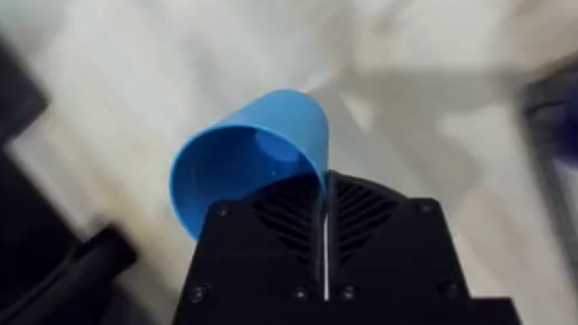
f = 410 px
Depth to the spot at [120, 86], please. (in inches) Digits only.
16.2
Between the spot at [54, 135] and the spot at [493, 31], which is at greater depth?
spot at [54, 135]
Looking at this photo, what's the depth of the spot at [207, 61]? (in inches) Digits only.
15.5
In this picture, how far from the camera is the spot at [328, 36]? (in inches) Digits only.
14.6
